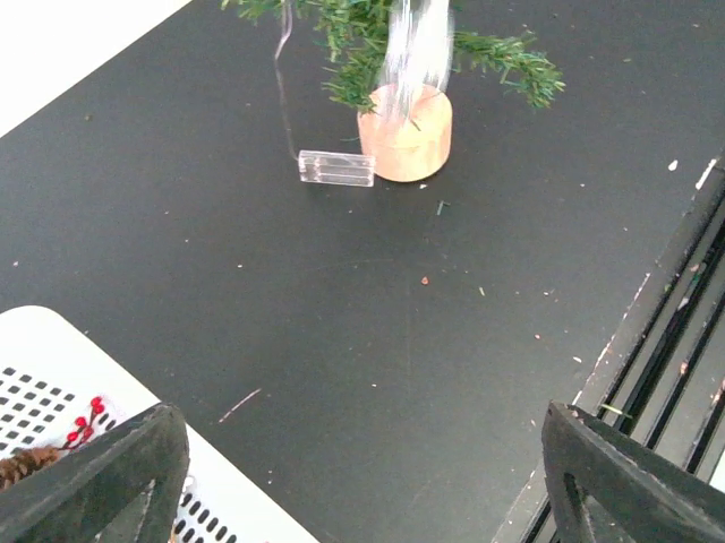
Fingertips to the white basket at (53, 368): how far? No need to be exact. 352 mm.
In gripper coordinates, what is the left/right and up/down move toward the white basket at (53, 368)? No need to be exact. Left 248 mm; down 144 mm.
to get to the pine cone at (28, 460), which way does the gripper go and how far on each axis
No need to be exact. Left 258 mm; down 200 mm; forward 163 mm.
